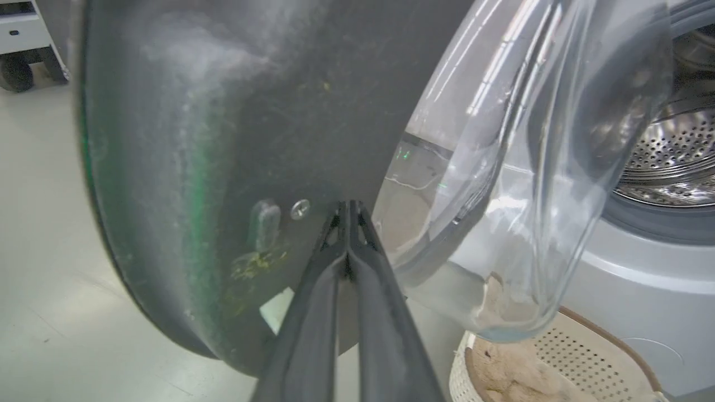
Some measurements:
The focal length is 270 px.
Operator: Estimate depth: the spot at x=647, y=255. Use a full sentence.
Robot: The depth of the spot at x=647, y=255 is 41.5 centimeters.
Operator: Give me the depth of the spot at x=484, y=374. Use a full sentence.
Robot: The camera sees the spot at x=484, y=374 at a depth of 45.1 centimeters.
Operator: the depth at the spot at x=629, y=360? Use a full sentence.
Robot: The camera sees the spot at x=629, y=360 at a depth of 43.5 centimeters.
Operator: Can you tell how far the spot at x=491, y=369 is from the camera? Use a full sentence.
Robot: Measured from the camera, the spot at x=491, y=369 is 45.0 centimeters away.
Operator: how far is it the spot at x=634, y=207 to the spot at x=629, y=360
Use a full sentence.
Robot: The spot at x=629, y=360 lies at a distance from the spot at x=634, y=207 of about 26.5 centimeters.
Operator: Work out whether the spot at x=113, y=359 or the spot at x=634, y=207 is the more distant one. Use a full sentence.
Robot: Of the two, the spot at x=113, y=359 and the spot at x=634, y=207, the farther is the spot at x=113, y=359.
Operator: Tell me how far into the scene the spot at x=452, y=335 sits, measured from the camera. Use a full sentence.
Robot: From the viewpoint of this photo, the spot at x=452, y=335 is 56.7 centimeters away.
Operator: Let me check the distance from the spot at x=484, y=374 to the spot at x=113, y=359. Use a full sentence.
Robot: The segment joining the spot at x=484, y=374 and the spot at x=113, y=359 has a length of 66.2 centimeters.
